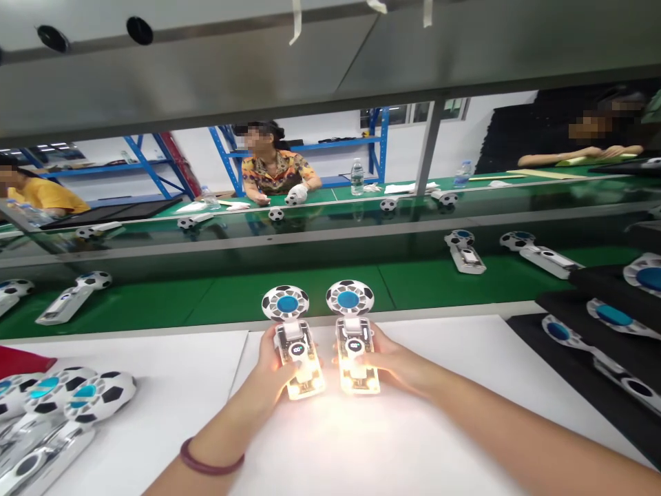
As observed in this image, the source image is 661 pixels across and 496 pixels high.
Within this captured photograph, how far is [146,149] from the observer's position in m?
2.761

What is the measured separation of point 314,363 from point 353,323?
0.270ft

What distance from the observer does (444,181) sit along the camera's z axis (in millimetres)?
1260

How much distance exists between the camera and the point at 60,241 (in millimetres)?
1183

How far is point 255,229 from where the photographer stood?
12.455 feet

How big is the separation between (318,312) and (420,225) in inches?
20.91

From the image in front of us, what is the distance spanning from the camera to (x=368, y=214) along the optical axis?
1.349m

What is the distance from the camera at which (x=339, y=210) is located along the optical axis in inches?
49.75

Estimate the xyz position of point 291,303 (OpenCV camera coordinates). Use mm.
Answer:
(-52, 97, 281)

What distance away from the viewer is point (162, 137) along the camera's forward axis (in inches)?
111.54

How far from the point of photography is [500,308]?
40.3cm

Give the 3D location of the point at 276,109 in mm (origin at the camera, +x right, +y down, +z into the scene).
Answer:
(-229, -768, 900)

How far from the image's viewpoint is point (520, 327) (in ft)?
1.140

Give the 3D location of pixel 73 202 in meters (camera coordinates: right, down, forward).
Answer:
(-1.814, -0.428, 1.411)
